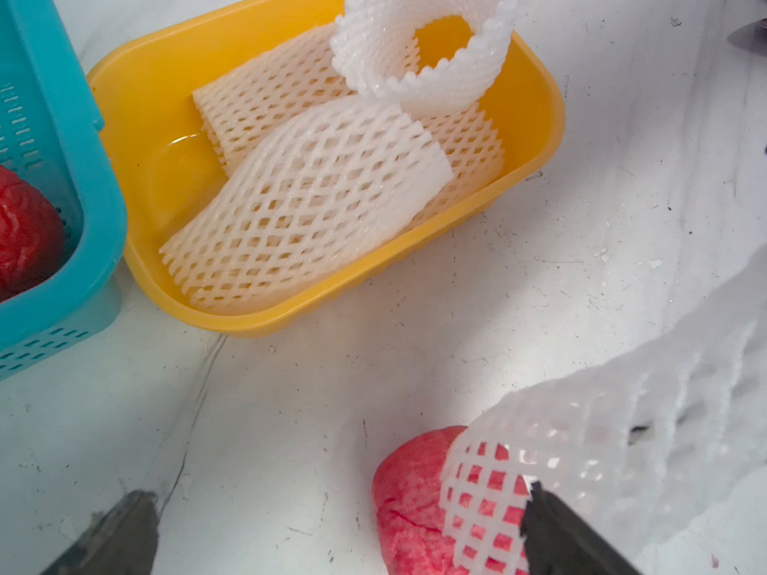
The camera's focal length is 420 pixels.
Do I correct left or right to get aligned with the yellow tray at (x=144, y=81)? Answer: left
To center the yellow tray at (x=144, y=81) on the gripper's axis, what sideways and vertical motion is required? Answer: 0.112 metres left, then 0.075 metres up
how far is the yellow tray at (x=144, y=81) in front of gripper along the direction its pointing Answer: ~0.191 metres
